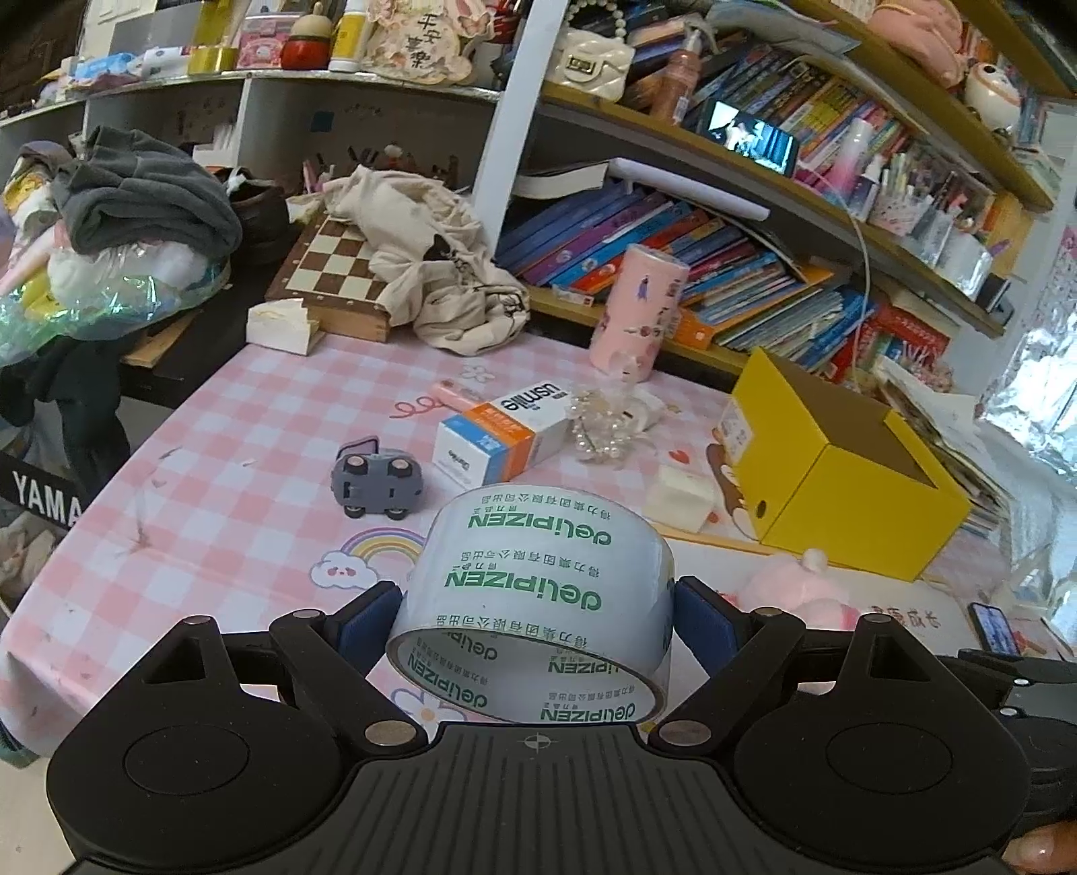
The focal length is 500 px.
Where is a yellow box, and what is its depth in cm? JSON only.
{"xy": [835, 475], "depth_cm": 38.0}
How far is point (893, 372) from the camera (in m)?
0.737
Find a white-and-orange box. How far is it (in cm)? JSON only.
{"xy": [491, 441], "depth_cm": 36.8}
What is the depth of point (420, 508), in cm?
35.0
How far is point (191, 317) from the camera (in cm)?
42.8
